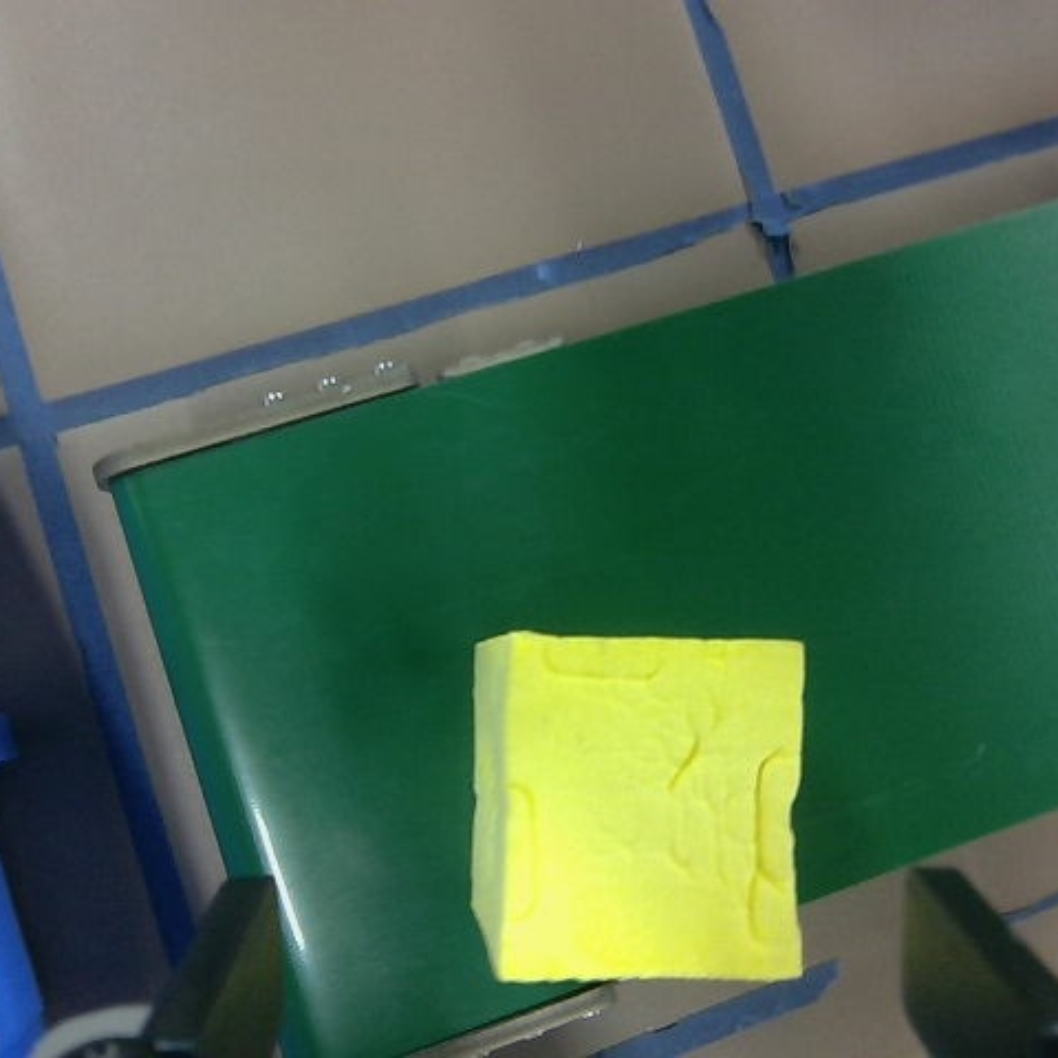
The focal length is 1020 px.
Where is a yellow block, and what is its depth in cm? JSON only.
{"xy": [635, 805], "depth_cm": 17.3}
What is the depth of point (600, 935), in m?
0.17
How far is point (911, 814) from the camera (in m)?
0.25
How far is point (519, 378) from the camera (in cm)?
24.9
